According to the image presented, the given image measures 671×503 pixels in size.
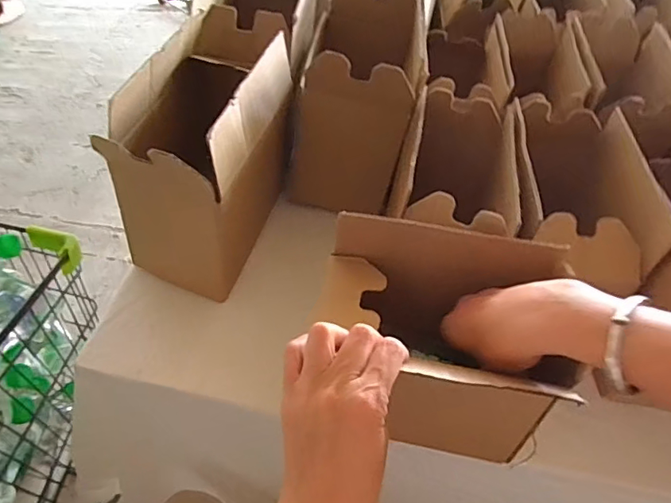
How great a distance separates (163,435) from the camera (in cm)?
59.5

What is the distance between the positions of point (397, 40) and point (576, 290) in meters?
0.491

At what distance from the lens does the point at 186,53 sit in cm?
58.4

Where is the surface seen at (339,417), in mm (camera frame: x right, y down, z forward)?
(1, 104, 316)

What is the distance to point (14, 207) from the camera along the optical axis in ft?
5.571

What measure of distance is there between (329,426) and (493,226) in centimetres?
22.6

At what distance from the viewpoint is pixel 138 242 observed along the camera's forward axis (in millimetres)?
570

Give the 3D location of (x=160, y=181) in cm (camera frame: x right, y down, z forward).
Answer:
(-16.5, -6.5, 46.8)

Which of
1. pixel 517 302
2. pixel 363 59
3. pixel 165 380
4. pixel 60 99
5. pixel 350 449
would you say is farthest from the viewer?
pixel 60 99

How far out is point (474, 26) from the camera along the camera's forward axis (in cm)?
79.7

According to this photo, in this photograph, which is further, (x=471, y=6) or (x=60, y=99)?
(x=60, y=99)

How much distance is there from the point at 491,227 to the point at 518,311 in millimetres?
109

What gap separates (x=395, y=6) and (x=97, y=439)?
69.1 cm

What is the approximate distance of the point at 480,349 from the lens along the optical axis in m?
0.385

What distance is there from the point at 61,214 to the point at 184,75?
140.2cm

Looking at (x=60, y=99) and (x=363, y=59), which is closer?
(x=363, y=59)

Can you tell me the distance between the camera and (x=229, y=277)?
0.572 m

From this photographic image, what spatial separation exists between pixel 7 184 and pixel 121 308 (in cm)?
161.6

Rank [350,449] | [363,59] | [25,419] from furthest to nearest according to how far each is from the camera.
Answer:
1. [363,59]
2. [25,419]
3. [350,449]

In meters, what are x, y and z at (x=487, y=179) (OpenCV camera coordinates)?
(0.168, -0.079, 0.604)

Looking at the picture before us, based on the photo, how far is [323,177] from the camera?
665 mm

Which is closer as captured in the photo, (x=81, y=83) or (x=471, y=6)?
(x=471, y=6)

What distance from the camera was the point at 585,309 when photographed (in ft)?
1.085
